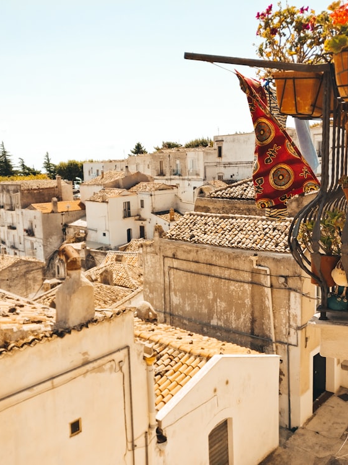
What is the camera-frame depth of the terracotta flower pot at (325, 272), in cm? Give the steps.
Edges: (327, 255), (327, 287)
Real size across the line of sight ≈ 24.1 cm
Apparent size = 287 − 255 = 32 px
Focal length ≈ 450 px
Distance from the camera = focal length × real size ÷ apparent size = 450 × 24.1 ÷ 32 = 338.9 cm
